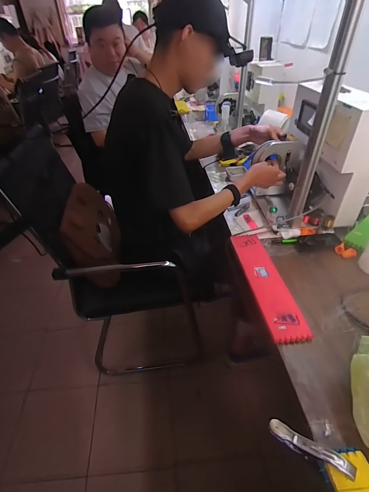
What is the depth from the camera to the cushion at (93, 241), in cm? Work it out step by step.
Edge pixels: (89, 185), (89, 280)
Physical size across the view ≈ 33.2 cm
Size in the image = 280 - 185 = 95 px
Focal length ≈ 280 px
Distance from the camera = focal length * physical size / size in the image = 280 * 33.2 / 95 = 97.9 cm
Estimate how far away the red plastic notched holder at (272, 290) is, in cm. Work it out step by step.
Edge pixels: (242, 235), (296, 343)
Physical size across the view ≈ 29.9 cm
Size in the image = sqrt((296 - 242)^2 + (343 - 235)^2) = 121 px
Distance from the camera = focal length * physical size / size in the image = 280 * 29.9 / 121 = 69.2 cm
